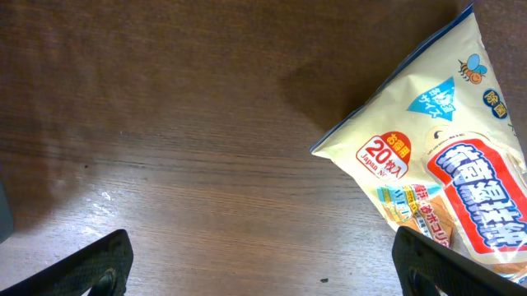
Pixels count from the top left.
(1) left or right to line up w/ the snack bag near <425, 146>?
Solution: right
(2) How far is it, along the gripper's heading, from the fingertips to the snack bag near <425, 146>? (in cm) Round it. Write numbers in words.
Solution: eight centimetres
